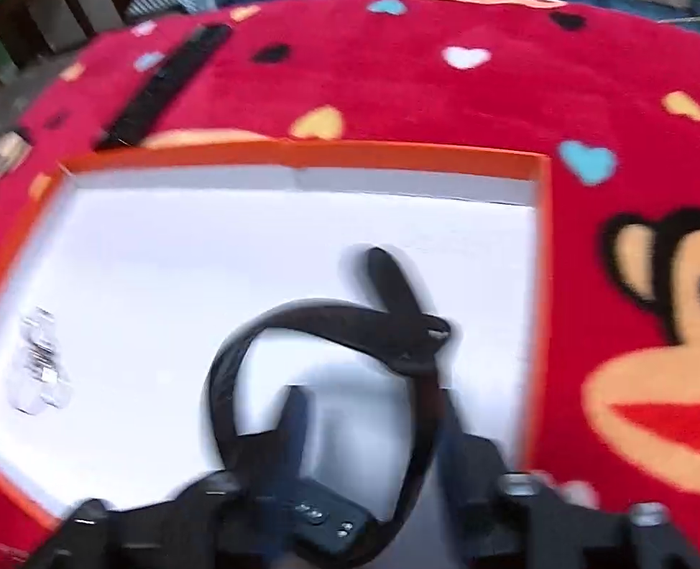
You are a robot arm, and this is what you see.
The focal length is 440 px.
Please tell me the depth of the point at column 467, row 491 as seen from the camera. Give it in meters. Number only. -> 0.076
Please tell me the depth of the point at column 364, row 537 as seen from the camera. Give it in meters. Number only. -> 0.109
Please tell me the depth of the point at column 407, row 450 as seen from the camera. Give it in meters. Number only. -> 0.138
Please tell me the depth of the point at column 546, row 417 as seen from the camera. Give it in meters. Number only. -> 0.135
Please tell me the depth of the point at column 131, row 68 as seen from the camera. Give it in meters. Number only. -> 0.357
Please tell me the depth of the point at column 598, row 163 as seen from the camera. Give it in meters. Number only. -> 0.187
